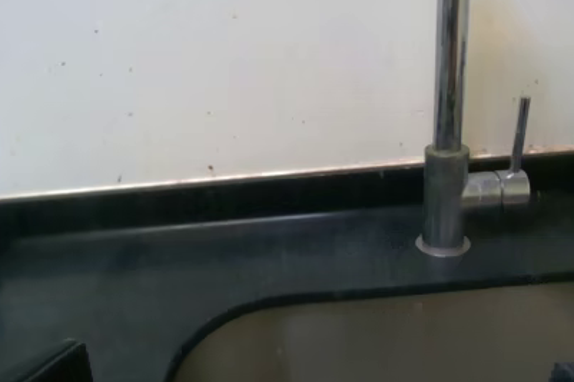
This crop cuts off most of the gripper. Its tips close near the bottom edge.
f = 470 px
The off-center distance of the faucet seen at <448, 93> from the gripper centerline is 10 centimeters right.
